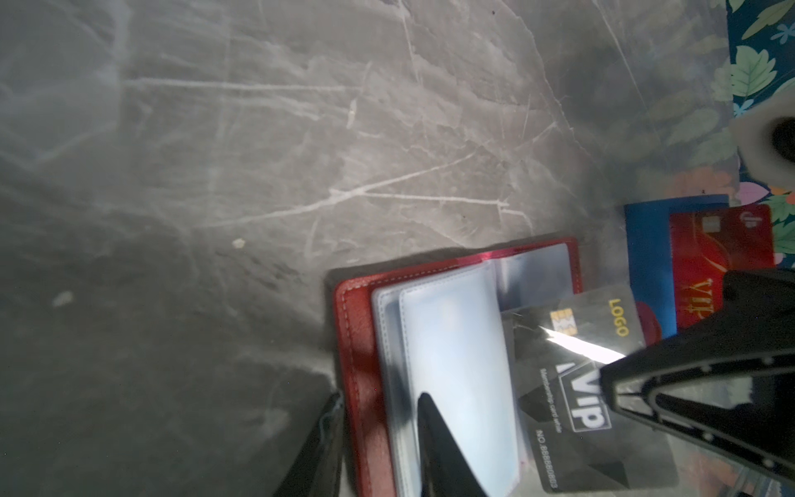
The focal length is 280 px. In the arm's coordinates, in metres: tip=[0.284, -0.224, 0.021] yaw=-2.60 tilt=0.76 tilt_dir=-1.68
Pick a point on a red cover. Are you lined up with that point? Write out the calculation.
Red cover: at (356, 336)
Spot straight below the gripper: (381, 400)
Offset right in the image ≈ -0.009 m
Offset up in the image ≈ 0.022 m
Image right, in the arm's axes = (cos(yaw), sin(yaw)) = (cos(-2.60), sin(-2.60)) = (-0.857, -0.516)
Image up, in the arm's axes = (-sin(yaw), cos(yaw)) = (0.516, -0.857)
Move = offset right × image right + offset up × image up = -0.009 × (-0.857, -0.516) + 0.022 × (0.516, -0.857) = (0.019, -0.014) m
Goal = tip + move = (0.284, -0.224) + (0.019, -0.014) = (0.303, -0.238) m
Length of the move = √(0.019² + (-0.014)²) = 0.024 m
Lined up (within 0.02 m)? 0.024 ≥ 0.02, so no
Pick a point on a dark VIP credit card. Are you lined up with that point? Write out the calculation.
Dark VIP credit card: at (572, 387)
Spot straight below the gripper: (381, 400)
Offset right in the image ≈ 0.085 m
Offset up in the image ≈ -0.004 m
Image right, in the arm's axes = (cos(yaw), sin(yaw)) = (cos(-2.60), sin(-2.60)) = (-0.857, -0.516)
Image up, in the arm's axes = (-sin(yaw), cos(yaw)) = (0.516, -0.857)
Move = offset right × image right + offset up × image up = 0.085 × (-0.857, -0.516) + (-0.004) × (0.516, -0.857) = (-0.075, -0.040) m
Goal = tip + move = (0.284, -0.224) + (-0.075, -0.040) = (0.209, -0.264) m
Length of the move = √((-0.075)² + (-0.040)²) = 0.085 m
Lined up (within 0.02 m)? 0.085 ≥ 0.02, so no
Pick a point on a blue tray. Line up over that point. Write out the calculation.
Blue tray: at (649, 258)
Spot straight below the gripper: (381, 400)
Offset right in the image ≈ 0.227 m
Offset up in the image ≈ 0.056 m
Image right, in the arm's axes = (cos(yaw), sin(yaw)) = (cos(-2.60), sin(-2.60)) = (-0.857, -0.516)
Image up, in the arm's axes = (-sin(yaw), cos(yaw)) = (0.516, -0.857)
Move = offset right × image right + offset up × image up = 0.227 × (-0.857, -0.516) + 0.056 × (0.516, -0.857) = (-0.166, -0.165) m
Goal = tip + move = (0.284, -0.224) + (-0.166, -0.165) = (0.118, -0.389) m
Length of the move = √((-0.166)² + (-0.165)²) = 0.234 m
Lined up before the move (within 0.02 m)? 0.234 ≥ 0.02, so no
